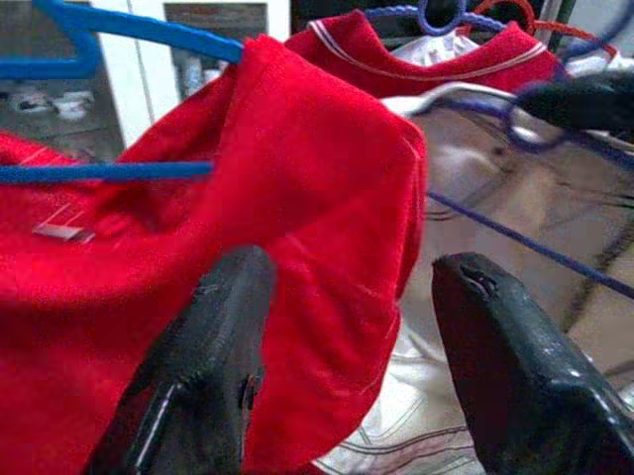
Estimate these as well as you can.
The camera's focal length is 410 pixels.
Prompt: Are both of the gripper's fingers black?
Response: Yes, both of the gripper's fingers are black.

Prompt: Report the depth value at the spot at (521, 319). Answer in a sentence.
Response: It's about 0.067 m away.

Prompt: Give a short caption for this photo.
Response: Gripper reaching toward hanging clothes

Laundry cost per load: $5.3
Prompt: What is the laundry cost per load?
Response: $5.3 per load

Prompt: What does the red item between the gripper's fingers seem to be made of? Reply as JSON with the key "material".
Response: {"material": "fabric"}

